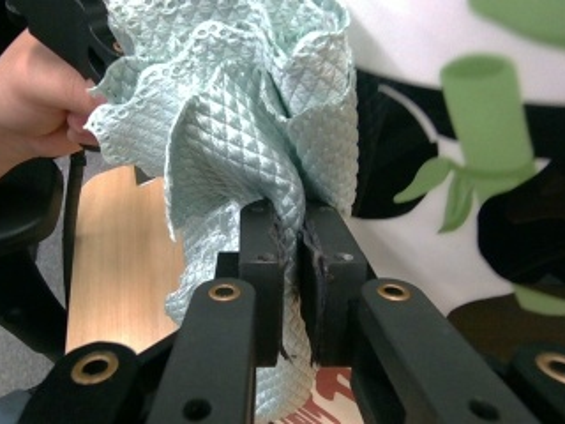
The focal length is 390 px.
**Question:** i need the depth for the cloth seen at column 242, row 115
Reply in plain English.
**Answer:** Close to 3.3 in.

**Question:** Measure how far the surface at column 235, row 241 and the cloth seen at column 242, row 115 are from each other. Reply in plain English.
**Answer:** approx 1.2 in

**Question:** Quick one: the surface at column 286, row 66 or the surface at column 193, row 188, which is farther out from the camera? Reply in plain English.
**Answer:** I think the surface at column 193, row 188.

**Question:** Please determine whether the surface at column 369, row 370 is closer to the camera than the surface at column 235, row 241.
**Answer:** Yes

**Question:** Ranking the surface at column 29, row 204 and the surface at column 512, row 212 by distance from the camera, which comes out farther? Reply in plain English.
**Answer:** It's the surface at column 29, row 204.

**Question:** What's the camera depth reading for the surface at column 486, row 315? Reply in plain English.
**Answer:** The camera is 3.9 in from the surface at column 486, row 315.

